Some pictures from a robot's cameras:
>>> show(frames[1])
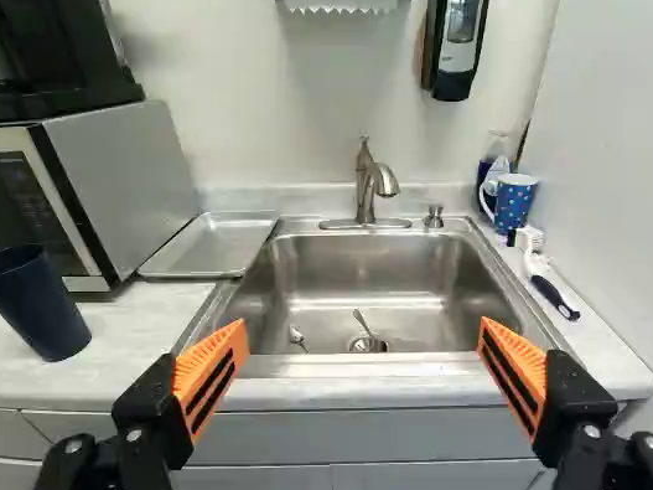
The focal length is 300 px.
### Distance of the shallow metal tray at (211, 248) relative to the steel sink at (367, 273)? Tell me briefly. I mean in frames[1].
My estimate is 15.1 in.

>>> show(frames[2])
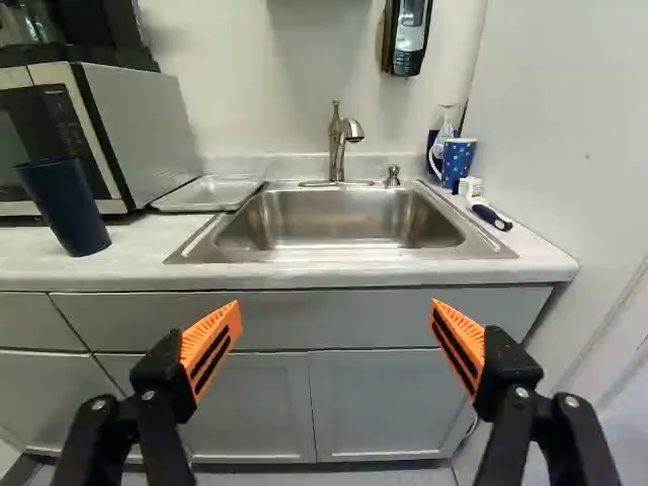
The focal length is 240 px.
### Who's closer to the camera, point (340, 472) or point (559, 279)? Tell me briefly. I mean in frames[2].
That would be point (559, 279).

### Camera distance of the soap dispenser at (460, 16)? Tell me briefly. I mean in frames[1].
That's 22.0 in.

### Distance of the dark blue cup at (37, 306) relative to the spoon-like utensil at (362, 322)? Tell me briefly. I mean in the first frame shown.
23.2 in or so.

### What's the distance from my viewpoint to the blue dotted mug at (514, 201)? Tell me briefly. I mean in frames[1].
Maybe 24.6 in.

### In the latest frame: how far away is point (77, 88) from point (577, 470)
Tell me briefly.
Roughly 28.4 in in a straight line.

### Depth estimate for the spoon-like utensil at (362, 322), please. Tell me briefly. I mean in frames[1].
It's roughly 29.4 in from the lens.

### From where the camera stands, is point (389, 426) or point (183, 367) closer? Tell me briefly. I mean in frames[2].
Closer: point (183, 367)

